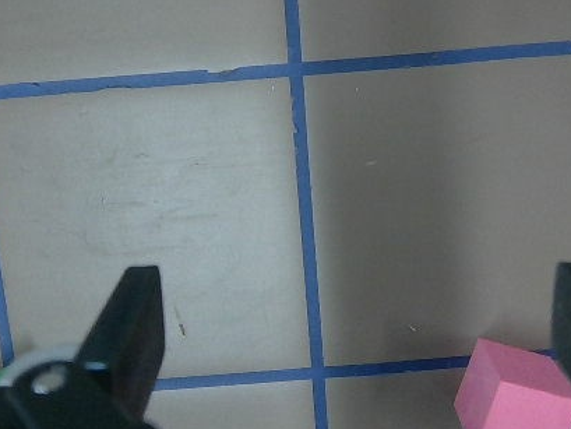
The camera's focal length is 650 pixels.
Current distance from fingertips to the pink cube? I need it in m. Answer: 0.353 meters
